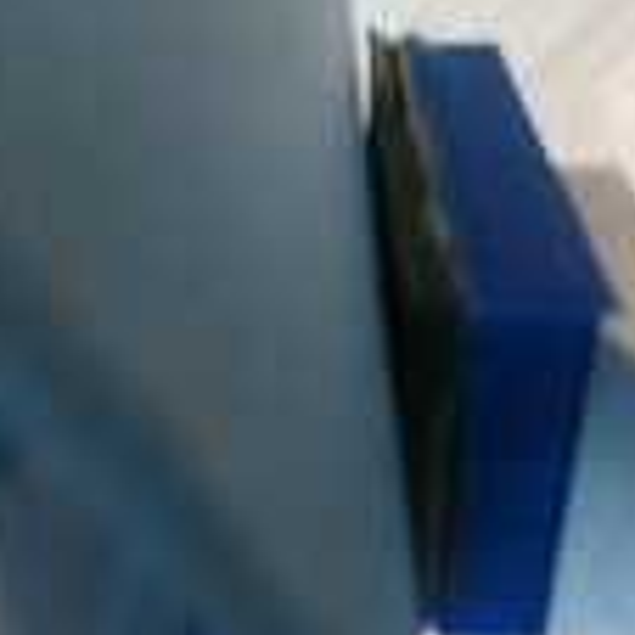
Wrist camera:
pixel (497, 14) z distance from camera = 13.5 centimetres.
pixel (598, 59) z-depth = 13.9 centimetres.
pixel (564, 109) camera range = 14.3 centimetres.
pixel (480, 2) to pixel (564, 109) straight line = 2.5 centimetres.
